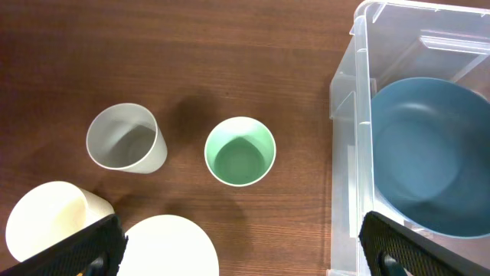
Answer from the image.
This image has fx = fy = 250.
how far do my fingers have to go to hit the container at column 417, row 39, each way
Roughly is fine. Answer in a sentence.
I can touch the container with my fingertips by moving 210 millimeters to the right, 49 millimeters up and 253 millimeters forward.
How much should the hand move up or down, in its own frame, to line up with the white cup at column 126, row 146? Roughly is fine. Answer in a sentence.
The TCP, moving up or down in the gripper's frame to center on the white cup at column 126, row 146, needs to go 88 millimeters down.
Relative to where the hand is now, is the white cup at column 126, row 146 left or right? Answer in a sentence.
Relative to the end effector, the white cup at column 126, row 146 falls on the left.
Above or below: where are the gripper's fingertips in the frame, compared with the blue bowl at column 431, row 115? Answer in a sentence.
The gripper's fingertips appear below the blue bowl at column 431, row 115 in the frame.
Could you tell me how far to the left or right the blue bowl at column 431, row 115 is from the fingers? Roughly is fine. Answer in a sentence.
Lining my fingers up with the blue bowl takes a sideways move of 277 millimeters to the right.
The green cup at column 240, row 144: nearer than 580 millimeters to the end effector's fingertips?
yes
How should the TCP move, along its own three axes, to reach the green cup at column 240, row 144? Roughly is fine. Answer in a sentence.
In the end effector's own frame, reaching the green cup at column 240, row 144 takes a move of 7 millimeters to the left, 86 millimeters down and 233 millimeters forward.
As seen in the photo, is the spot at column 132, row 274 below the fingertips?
Yes.
